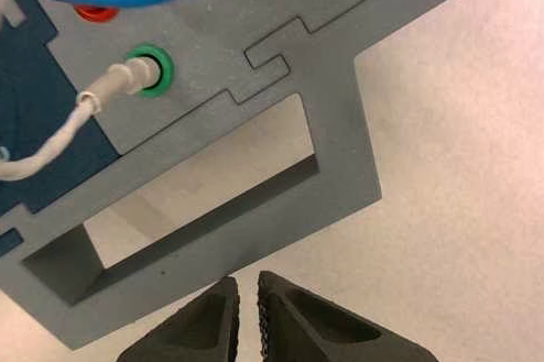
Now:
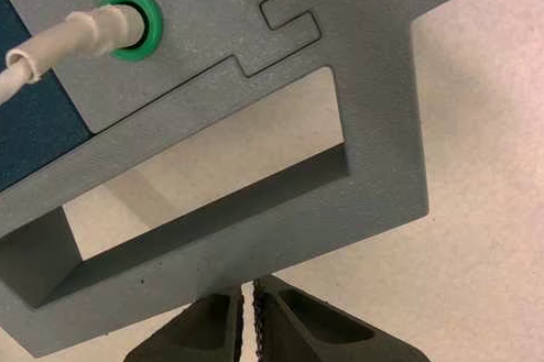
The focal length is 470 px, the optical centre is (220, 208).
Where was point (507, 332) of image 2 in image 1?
[422, 200]
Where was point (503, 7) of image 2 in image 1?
out of view
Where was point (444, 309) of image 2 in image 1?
hidden
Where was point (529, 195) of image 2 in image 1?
[416, 59]
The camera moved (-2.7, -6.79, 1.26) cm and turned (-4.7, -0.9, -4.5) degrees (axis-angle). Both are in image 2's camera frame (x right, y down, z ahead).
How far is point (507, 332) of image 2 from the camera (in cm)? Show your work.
Same point in image 1: (422, 200)
Lens distortion: small
Without the rotation = (422, 200) rotated by (4.7, 0.9, 4.5) degrees = (433, 178)
Parallax in y = 178 - 332 = -154 px
Pixels from centre = 178 - 208 = -30 px
Depth = (focal length * move down - pixels from centre * move ahead) / parallax = (470 * (-6.79) - (-30) * 1.26) / (-154) = (-3191.3 - (-37.8)) / (-154) = -3153.5 / (-154) = 20.5 cm
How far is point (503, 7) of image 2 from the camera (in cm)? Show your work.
Same point in image 1: out of view, so can't triangulate
Estimated depth ~ 16.0 cm
